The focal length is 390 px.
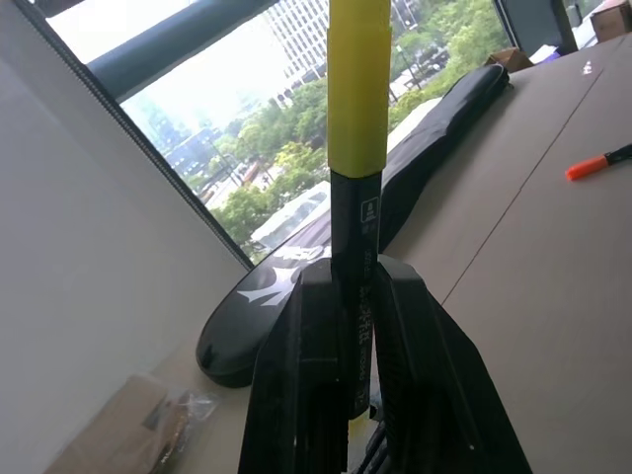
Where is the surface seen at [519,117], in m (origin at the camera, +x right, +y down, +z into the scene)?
(0.273, -0.163, 0.515)

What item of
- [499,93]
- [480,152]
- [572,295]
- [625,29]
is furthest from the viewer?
[625,29]

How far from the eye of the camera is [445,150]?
542mm

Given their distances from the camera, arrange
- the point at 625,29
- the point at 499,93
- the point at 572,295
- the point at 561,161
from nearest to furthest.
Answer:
the point at 572,295
the point at 561,161
the point at 499,93
the point at 625,29

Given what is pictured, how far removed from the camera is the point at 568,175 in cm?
35.5

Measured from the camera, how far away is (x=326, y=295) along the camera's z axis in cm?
7.6

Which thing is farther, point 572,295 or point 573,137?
point 573,137

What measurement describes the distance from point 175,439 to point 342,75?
1.218 ft

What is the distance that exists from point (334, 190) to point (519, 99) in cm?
59.2

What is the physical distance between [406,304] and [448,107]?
60.7 cm

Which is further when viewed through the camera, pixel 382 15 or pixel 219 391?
pixel 219 391

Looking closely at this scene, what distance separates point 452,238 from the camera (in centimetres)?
38.8

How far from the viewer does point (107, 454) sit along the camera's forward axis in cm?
37.1

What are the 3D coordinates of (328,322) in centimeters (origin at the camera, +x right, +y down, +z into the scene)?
(0.2, 1.5, 6.9)

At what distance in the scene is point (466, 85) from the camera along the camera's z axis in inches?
24.76

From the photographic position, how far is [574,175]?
0.350 metres

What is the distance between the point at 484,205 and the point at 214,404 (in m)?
0.344

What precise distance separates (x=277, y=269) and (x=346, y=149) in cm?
45.7

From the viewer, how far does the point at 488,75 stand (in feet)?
2.003

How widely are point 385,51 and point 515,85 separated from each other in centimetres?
66.2

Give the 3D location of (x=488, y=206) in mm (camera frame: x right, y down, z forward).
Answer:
(177, -32, 396)

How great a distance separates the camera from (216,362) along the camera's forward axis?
42.5cm

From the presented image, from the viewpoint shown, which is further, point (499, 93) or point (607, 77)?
point (499, 93)
